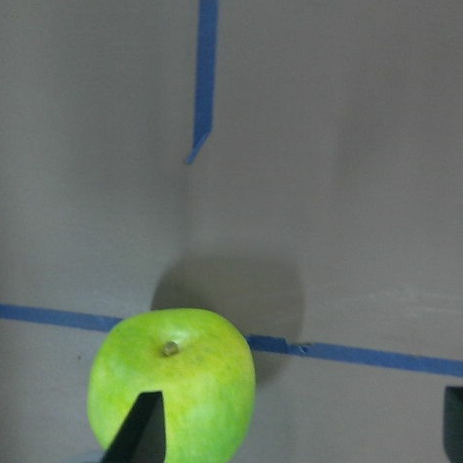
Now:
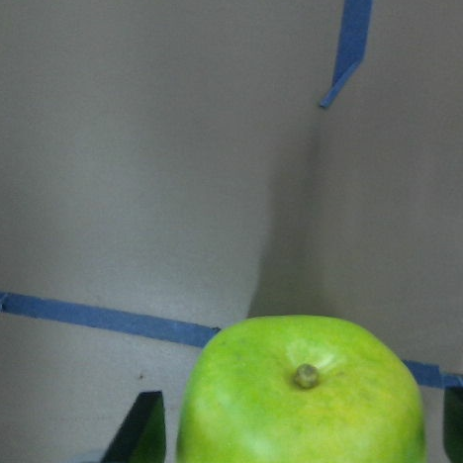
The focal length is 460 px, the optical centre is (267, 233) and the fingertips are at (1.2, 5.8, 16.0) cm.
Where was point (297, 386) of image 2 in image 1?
[162, 355]
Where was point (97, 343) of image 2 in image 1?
[46, 335]
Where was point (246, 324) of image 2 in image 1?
[137, 316]
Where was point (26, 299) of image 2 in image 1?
out of view
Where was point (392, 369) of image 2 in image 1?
[225, 341]
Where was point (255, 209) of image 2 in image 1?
[148, 235]
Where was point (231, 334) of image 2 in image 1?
[124, 324]
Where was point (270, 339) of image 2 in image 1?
[150, 326]
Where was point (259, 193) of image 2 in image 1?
[149, 224]
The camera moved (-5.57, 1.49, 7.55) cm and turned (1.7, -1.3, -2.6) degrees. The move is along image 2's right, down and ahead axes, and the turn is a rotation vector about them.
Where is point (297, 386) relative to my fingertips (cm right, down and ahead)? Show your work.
In image 1: (162, 355)
Lens distortion: small
With the camera's turn undone = (162, 355) rotated by (-1.7, 1.3, 2.6) degrees = (166, 364)
Shift in x = 166 − 297 = -131 px
Pixels from centre = 166 − 267 = -101 px
Depth = (focal length × move right − pixels from centre × move ahead) ÷ shift = (460 × (-5.57) − (-101) × 7.55) ÷ (-131) = (-2562.2 − (-762.55)) ÷ (-131) = -1799.65 ÷ (-131) = 13.7 cm
Right of the camera = (x − centre x) × depth ÷ focal length = (297 − 267) × 13.7 ÷ 460 = 0.9 cm
Down from the camera = (y − centre y) × depth ÷ focal length = (386 − 233) × 13.7 ÷ 460 = 4.6 cm
From the fingertips = (right, down, depth) − fingertips = (0.9, 4.6, 13.7) − (1.2, 5.8, 16.0) = (-0.3, -1.2, -2.3) cm
Is that point where the fingertips would close? maybe
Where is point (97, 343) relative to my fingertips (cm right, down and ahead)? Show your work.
In image 1: (46, 335)
Lens distortion: small
With the camera's turn undone = (46, 335) rotated by (-1.7, 1.3, 2.6) degrees = (53, 338)
Shift in x = 53 − 97 = -44 px
Pixels from centre = 53 − 267 = -214 px
Depth = (focal length × move right − pixels from centre × move ahead) ÷ shift = (460 × (-5.57) − (-214) × 7.55) ÷ (-44) = (-2562.2 − (-1615.7)) ÷ (-44) = -946.5 ÷ (-44) = 21.5 cm
Right of the camera = (x − centre x) × depth ÷ focal length = (97 − 267) × 21.5 ÷ 460 = -7.9 cm
Down from the camera = (y − centre y) × depth ÷ focal length = (343 − 233) × 21.5 ÷ 460 = 5.1 cm
From the fingertips = (right, down, depth) − fingertips = (-7.9, 5.1, 21.5) − (1.2, 5.8, 16.0) = (-9.1, -0.7, 5.5) cm
Is that point where the fingertips would close? no
